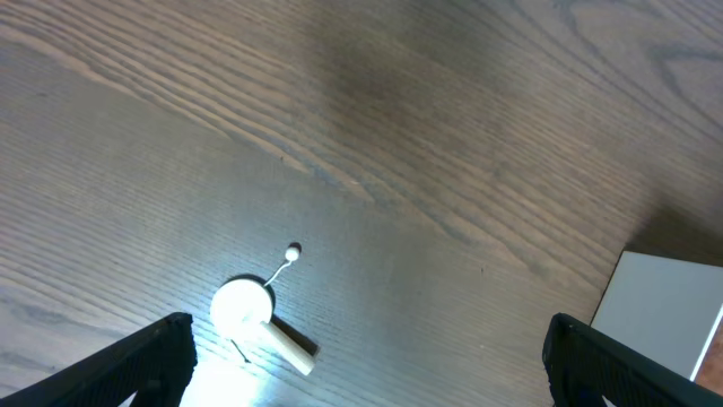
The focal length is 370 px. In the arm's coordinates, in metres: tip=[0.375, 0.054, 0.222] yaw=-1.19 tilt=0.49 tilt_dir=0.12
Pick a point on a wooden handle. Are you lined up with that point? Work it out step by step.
Wooden handle: at (297, 356)
Spot straight below the gripper: (326, 247)
Offset right in the picture ≈ -0.024 m
Offset up in the picture ≈ -0.090 m
Picture right, in the arm's axes = (cos(yaw), sin(yaw)) = (cos(-1.19), sin(-1.19)) = (0.372, -0.928)
Picture up, in the arm's axes = (-sin(yaw), cos(yaw)) = (0.928, 0.372)
Move = offset right × picture right + offset up × picture up = -0.024 × (0.372, -0.928) + (-0.090) × (0.928, 0.372) = (-0.092, -0.011) m
Target = tip + move = (0.375, 0.054) + (-0.092, -0.011) = (0.283, 0.043) m
Length of the move = √((-0.092)² + (-0.011)²) = 0.093 m
Lined up (within 0.02 m)? 0.093 ≥ 0.02, so no
